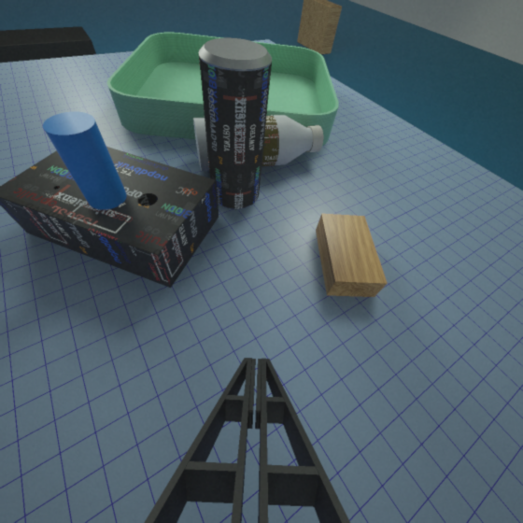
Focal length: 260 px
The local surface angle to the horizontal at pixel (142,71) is 90°.
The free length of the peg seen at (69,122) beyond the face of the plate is 2.4 in.
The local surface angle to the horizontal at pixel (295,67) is 90°.
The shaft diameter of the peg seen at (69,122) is 1.1 in.
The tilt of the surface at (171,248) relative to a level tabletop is 90°.
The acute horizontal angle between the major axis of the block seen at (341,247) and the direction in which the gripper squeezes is 88°.
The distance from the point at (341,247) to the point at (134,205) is 7.0 in.
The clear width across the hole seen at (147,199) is 0.6 in.
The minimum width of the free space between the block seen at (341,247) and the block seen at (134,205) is 4.1 in.
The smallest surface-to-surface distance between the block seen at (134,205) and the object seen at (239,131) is 0.5 in.
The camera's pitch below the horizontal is 54°.
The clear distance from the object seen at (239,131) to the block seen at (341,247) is 2.8 in.
